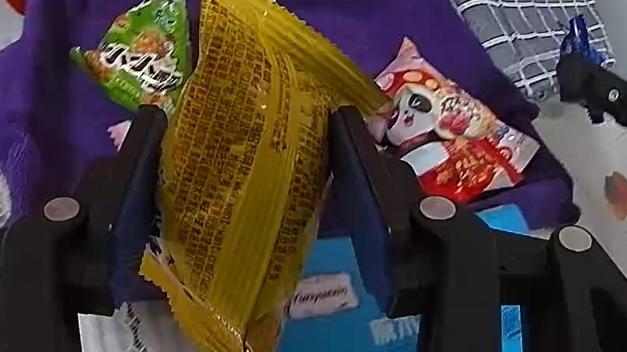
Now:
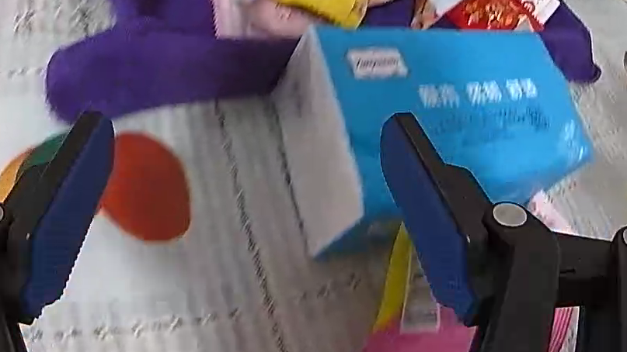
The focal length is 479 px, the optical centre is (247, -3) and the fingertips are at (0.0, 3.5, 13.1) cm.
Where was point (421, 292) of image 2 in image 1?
out of view
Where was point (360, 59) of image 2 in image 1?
[300, 293]
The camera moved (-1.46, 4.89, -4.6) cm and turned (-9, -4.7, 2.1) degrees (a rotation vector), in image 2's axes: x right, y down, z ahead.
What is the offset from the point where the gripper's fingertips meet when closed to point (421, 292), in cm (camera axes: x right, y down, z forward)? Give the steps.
Same point in image 1: out of view, so can't triangulate
Depth by eye ≈ 14.8 cm
Right of the camera ≈ 6.6 cm
Down from the camera ≈ 11.3 cm
From the fingertips = (right, down, depth) - fingertips = (6.6, 11.3, 14.8) - (0.0, 3.5, 13.1) = (6.6, 7.8, 1.7) cm
Between the fingers? no
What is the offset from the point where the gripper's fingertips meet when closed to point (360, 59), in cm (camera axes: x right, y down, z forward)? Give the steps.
Same point in image 1: (300, 293)
Lens distortion: too large to triangulate
Depth by eye ≈ 19.3 cm
Right of the camera ≈ 4.7 cm
Down from the camera ≈ 2.6 cm
From the fingertips = (right, down, depth) - fingertips = (4.7, 2.6, 19.3) - (0.0, 3.5, 13.1) = (4.7, -0.9, 6.2) cm
Between the fingers? no
